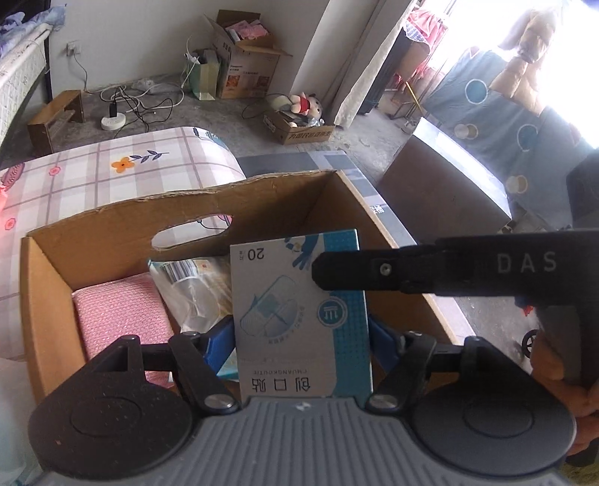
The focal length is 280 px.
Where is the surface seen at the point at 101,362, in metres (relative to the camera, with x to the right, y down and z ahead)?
(-0.066, 0.035, 0.069)

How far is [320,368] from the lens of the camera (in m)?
0.121

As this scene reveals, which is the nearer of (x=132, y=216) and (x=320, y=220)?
(x=132, y=216)

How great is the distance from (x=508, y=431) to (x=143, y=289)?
262 millimetres

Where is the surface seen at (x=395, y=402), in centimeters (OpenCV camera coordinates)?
(2.3, 3.7, 6.0)

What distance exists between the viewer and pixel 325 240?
127 millimetres

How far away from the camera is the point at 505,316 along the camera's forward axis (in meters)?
1.230

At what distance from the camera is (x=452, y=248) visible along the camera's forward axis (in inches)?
3.10

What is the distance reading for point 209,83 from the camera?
49.01 inches

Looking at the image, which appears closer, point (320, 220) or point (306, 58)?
point (320, 220)

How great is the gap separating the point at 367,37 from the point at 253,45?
59.3 centimetres

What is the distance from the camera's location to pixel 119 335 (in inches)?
7.43

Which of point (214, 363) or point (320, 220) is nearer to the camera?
point (214, 363)

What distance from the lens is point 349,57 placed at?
3.974ft

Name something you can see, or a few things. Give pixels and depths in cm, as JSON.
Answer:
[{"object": "flat blue-and-white cardboard plaster box", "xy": [300, 322], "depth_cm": 12.3}, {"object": "open brown cardboard carton", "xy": [112, 224], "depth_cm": 17.4}]

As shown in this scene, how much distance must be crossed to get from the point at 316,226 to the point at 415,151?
88.3 cm

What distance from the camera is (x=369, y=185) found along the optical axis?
1.907ft

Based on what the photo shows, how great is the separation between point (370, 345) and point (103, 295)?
22.1cm
